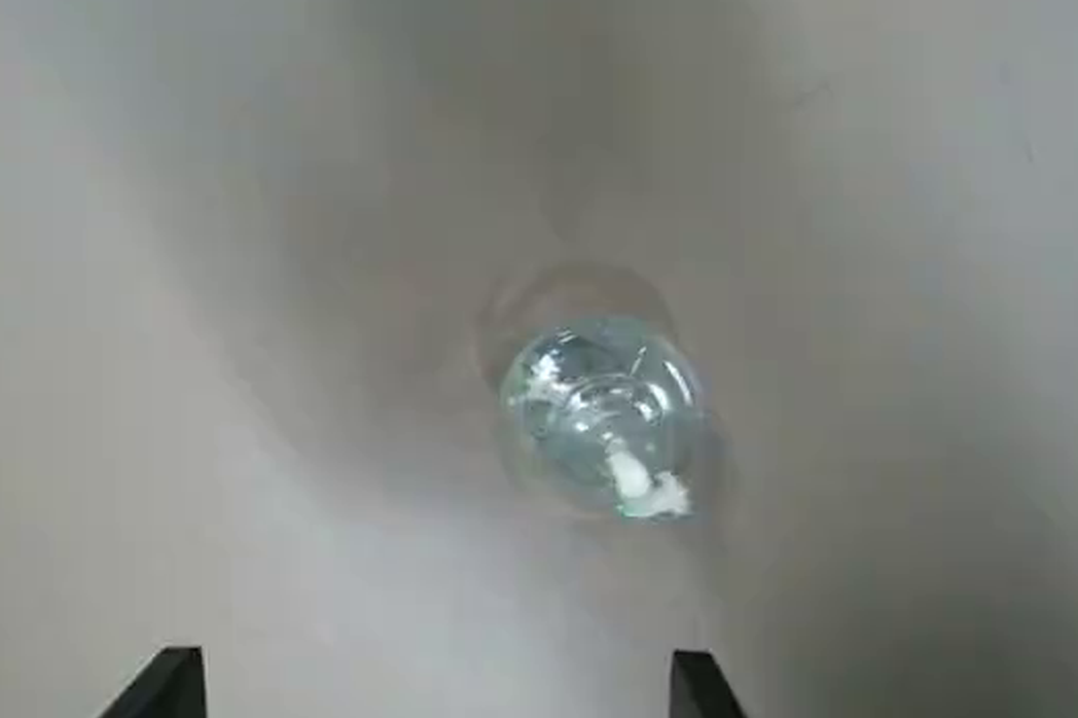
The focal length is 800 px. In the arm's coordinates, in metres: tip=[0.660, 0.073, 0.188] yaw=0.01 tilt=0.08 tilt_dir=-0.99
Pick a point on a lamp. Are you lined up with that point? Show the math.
Lamp: at (607, 414)
Where the gripper would land: (453, 439)
Gap right in the picture ≈ 0.066 m
Gap up in the picture ≈ 0.009 m
Picture right, in the arm's axes = (cos(yaw), sin(yaw)) = (cos(0.01), sin(0.01)) = (1.000, 0.010)
Picture up, in the arm's axes = (-sin(yaw), cos(yaw)) = (-0.010, 1.000)
Move = gap right · picture right + gap up · picture up = 0.066 · (1.000, 0.010) + 0.009 · (-0.010, 1.000) = (0.066, 0.010) m
Target = tip + move = (0.660, 0.073) + (0.066, 0.010) = (0.726, 0.083) m
Length of the move = √(0.066² + 0.010²) = 0.067 m
Lined up (within 0.02 m)? 0.067 ≥ 0.02, so no
